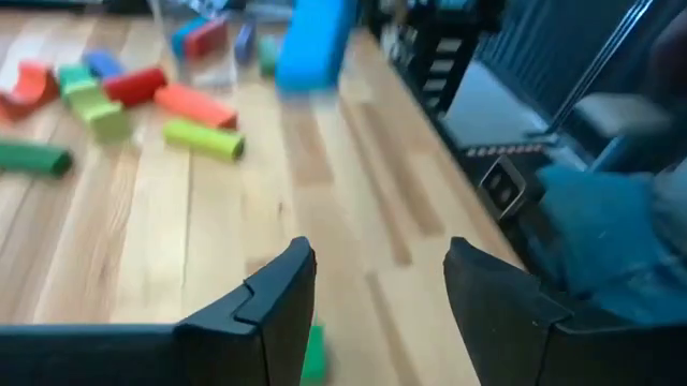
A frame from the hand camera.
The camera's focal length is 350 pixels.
Input: In the end effector's frame, what displacement reaches the long blue block seen at 313,48? (Unit: meters)
Output: left by 0.024 m; up by 0.064 m; forward by 0.056 m
